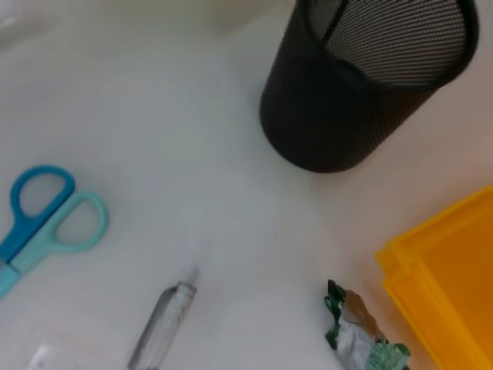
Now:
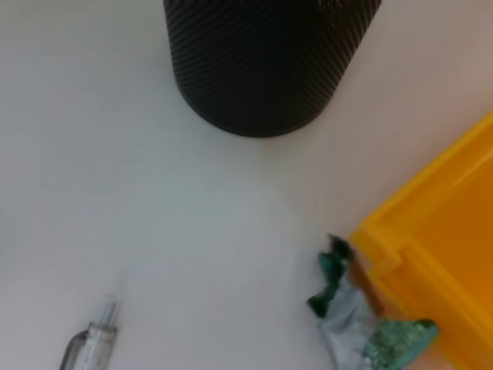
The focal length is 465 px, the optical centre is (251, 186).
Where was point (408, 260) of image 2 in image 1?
[414, 273]
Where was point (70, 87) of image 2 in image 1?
[182, 110]
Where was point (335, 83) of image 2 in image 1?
[376, 143]
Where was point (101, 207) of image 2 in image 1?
[194, 201]
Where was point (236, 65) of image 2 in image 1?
[317, 122]
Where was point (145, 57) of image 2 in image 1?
[238, 97]
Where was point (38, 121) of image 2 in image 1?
[156, 131]
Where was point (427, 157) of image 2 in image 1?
[432, 207]
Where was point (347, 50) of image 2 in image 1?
[392, 125]
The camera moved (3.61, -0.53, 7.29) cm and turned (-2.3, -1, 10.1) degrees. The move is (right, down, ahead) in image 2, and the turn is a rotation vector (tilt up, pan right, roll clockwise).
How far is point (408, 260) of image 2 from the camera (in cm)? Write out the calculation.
In image 1: (414, 273)
Lens distortion: small
With the camera's turn undone = (414, 273) rotated by (2.3, 1, -10.1) degrees = (433, 224)
Parallax in y = 224 − 260 = -36 px
Pixels from centre = 224 − 186 = 38 px
Depth = (focal length × move down − pixels from centre × move ahead) ÷ parallax = (465 × (-0.53) − 38 × 7.29) ÷ (-36) = (-246.45 − 277.02) ÷ (-36) = -523.47 ÷ (-36) = 14.5 cm
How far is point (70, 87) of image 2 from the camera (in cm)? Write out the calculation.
In image 1: (182, 110)
Lens distortion: small
With the camera's turn undone = (182, 110) rotated by (2.3, 1, -10.1) degrees = (176, 104)
Parallax in x = 176 − 70 = 106 px
Pixels from centre = 176 − 251 = -75 px
Depth = (focal length × move right − pixels from centre × move ahead) ÷ parallax = (465 × 3.61 − (-75) × 7.29) ÷ 106 = (1678.65 − (-546.75)) ÷ 106 = 2225.4 ÷ 106 = 21.0 cm
